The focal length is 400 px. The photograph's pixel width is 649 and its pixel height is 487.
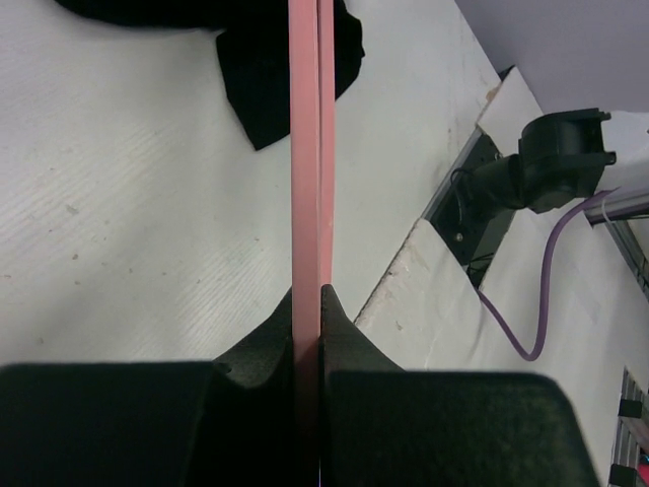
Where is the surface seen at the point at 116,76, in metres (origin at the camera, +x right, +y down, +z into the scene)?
(-0.149, -0.118, 0.272)

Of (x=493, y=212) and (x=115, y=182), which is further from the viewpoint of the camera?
(x=493, y=212)

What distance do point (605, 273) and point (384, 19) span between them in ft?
1.99

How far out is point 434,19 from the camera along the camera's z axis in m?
0.54

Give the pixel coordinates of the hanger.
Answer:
(308,152)

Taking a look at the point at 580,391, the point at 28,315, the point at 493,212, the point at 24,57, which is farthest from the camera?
the point at 580,391

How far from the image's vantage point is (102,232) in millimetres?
248

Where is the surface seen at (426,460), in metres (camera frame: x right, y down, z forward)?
(0.008, 0.018, 0.033)

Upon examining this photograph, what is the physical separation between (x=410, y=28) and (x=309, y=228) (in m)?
0.50

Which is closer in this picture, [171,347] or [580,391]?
[171,347]

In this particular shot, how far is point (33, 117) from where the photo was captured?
0.24 metres

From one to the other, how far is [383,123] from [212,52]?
193mm

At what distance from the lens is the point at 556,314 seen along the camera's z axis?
1.916ft

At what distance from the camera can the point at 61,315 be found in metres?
0.23

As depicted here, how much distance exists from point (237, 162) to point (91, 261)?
12.9 centimetres

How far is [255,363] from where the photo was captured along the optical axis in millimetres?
78

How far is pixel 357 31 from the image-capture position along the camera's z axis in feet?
1.33

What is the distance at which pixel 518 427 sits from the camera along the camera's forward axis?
3.4 cm
